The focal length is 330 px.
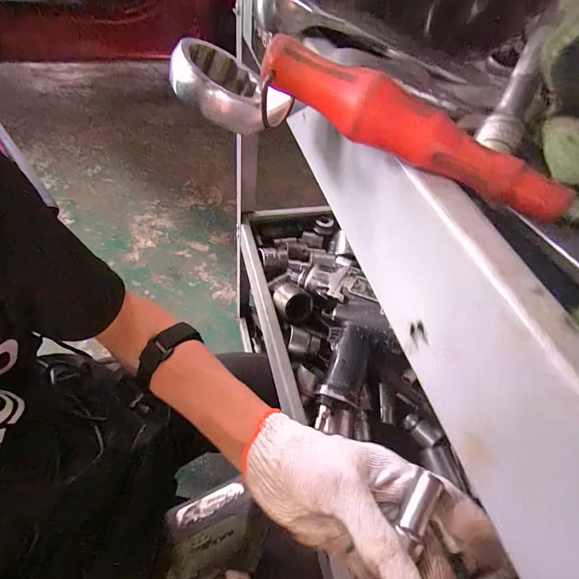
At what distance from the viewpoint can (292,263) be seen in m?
0.563

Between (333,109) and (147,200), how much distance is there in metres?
1.201

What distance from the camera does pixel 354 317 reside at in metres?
0.445

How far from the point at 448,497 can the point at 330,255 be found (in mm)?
413

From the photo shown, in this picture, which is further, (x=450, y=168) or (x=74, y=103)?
(x=74, y=103)

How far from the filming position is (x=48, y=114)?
1.404m

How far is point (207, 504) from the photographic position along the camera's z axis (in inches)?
14.96

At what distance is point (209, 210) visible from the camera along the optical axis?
117.4cm

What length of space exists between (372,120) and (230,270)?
95.5 centimetres

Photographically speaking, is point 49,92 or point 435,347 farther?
point 49,92

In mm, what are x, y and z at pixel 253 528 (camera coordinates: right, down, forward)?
(-41, 261, 361)

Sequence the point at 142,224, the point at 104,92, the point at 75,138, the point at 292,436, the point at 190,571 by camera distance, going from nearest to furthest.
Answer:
the point at 292,436 < the point at 190,571 < the point at 142,224 < the point at 75,138 < the point at 104,92

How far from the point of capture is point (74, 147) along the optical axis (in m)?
1.277

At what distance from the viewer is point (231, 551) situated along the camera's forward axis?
34.1 centimetres

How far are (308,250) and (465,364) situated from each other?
476 mm

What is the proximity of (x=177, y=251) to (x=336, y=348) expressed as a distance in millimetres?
806

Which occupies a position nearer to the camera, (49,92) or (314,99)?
(314,99)

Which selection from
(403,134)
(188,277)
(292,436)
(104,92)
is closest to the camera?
(403,134)

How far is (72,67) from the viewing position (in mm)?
1448

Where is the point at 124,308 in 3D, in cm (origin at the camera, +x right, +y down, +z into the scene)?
(-17.5, 1.9, 34.2)

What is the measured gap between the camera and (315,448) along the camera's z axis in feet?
0.717

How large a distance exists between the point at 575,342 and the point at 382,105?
9.3cm

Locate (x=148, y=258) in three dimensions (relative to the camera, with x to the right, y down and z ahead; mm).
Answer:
(-459, -103, 1046)
